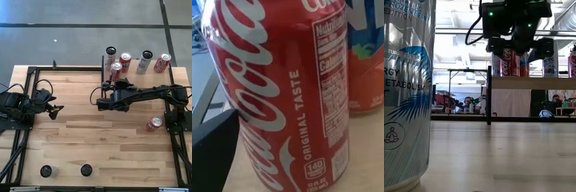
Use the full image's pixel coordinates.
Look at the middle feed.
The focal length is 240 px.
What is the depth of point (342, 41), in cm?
10.3
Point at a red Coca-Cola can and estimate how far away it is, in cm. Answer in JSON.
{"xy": [279, 73], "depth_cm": 9.1}
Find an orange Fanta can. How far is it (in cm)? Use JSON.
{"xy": [368, 29], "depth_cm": 15.4}
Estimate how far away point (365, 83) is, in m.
0.179
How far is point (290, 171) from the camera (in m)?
0.124
